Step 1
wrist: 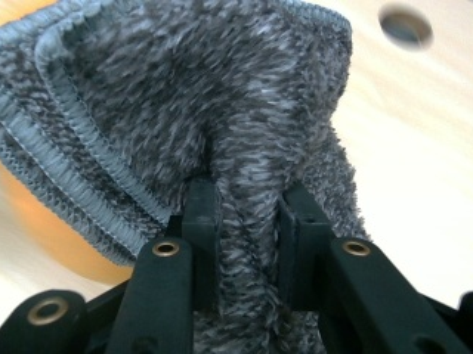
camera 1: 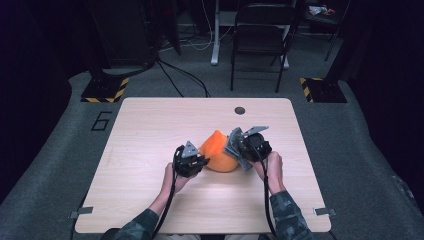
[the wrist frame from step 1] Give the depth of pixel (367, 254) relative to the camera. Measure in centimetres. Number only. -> 7.0
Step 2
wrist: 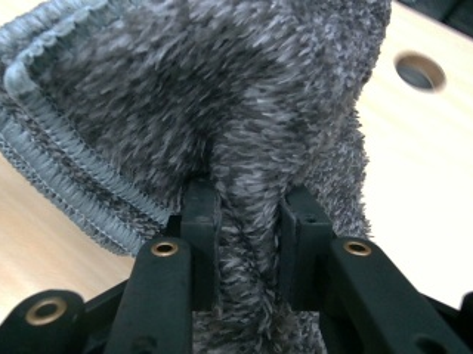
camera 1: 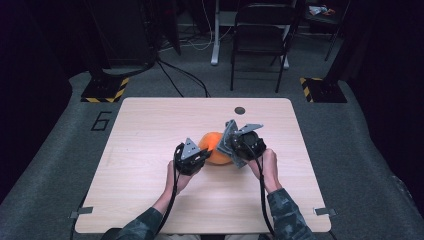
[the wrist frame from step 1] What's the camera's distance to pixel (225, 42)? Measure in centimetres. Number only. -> 8.4
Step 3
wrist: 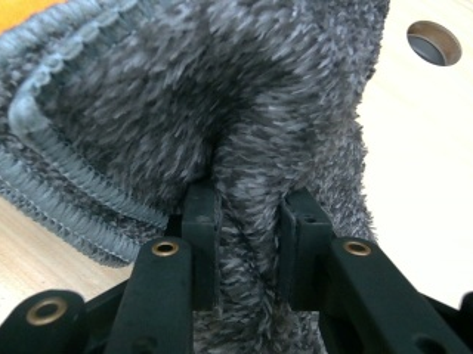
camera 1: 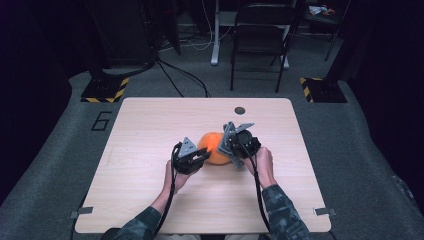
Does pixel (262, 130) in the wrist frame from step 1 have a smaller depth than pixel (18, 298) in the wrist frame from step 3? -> yes
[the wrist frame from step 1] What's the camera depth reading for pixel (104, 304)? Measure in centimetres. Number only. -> 6.4
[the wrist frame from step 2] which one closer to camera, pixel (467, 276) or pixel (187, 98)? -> pixel (187, 98)
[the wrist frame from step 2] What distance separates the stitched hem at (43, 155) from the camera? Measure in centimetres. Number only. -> 6.9
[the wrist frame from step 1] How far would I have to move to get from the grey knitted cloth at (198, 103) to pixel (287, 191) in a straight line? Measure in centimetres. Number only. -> 3.5
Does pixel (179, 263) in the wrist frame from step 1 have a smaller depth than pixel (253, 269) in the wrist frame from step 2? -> yes
